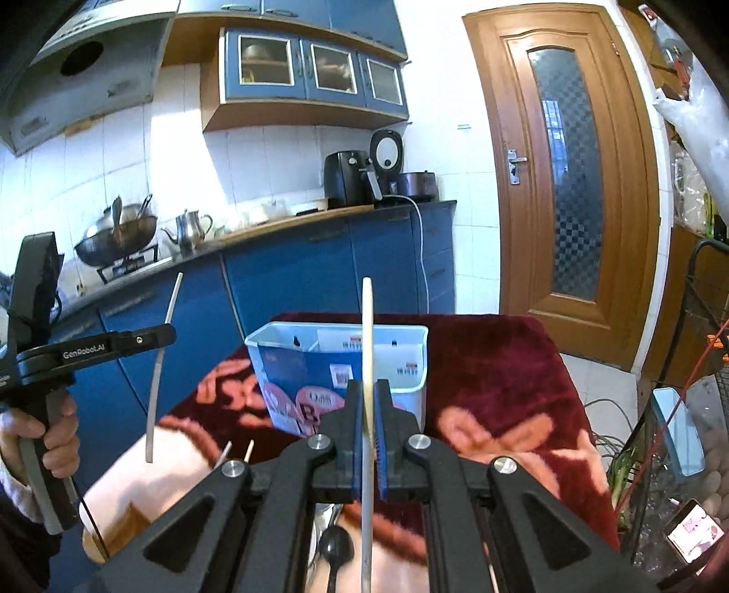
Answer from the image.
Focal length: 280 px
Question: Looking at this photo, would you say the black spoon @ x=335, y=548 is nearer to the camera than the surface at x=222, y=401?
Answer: Yes

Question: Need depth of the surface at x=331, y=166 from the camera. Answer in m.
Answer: 1.169 meters

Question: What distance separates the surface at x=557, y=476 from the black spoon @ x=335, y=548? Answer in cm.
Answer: 20.6 centimeters

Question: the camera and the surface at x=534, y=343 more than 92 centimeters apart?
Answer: No

